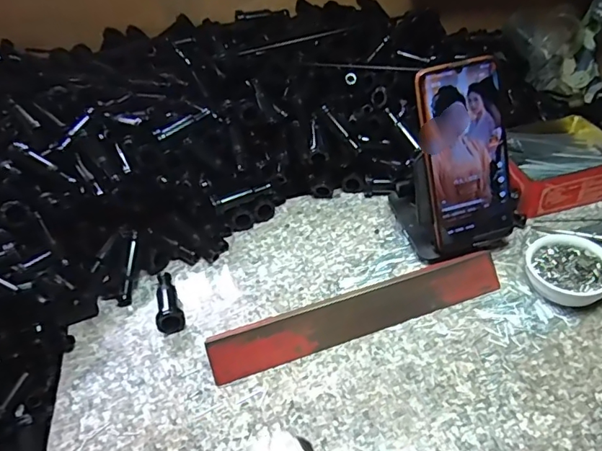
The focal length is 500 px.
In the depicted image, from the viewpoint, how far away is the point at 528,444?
33.9 centimetres

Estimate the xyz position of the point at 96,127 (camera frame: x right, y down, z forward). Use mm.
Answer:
(-210, -102, 542)

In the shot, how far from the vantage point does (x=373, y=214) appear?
0.547 metres

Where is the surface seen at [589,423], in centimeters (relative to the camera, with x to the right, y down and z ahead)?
(20.9, 14.4, 34.4)

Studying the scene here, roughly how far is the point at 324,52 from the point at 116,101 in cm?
25.2

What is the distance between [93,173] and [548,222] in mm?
467

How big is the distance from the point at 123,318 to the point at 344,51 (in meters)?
0.405

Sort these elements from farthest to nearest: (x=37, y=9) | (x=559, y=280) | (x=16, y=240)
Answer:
(x=37, y=9) → (x=16, y=240) → (x=559, y=280)

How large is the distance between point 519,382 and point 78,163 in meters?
0.459

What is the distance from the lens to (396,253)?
49.6cm

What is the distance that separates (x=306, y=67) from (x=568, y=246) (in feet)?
1.190

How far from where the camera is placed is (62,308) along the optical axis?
47.3cm

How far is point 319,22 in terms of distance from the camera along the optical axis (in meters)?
0.662

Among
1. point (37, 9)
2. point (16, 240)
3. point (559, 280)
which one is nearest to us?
point (559, 280)

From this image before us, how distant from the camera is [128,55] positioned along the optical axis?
2.173 feet

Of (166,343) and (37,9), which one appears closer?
(166,343)

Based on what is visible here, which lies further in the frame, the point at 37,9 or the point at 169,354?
the point at 37,9

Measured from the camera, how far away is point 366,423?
367 mm

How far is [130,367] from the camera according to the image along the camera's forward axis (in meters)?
0.435

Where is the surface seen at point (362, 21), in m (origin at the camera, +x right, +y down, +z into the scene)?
(0.085, -0.280, 0.686)

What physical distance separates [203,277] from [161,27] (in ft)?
1.216

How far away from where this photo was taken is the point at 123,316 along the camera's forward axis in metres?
0.480

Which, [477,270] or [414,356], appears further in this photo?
[477,270]
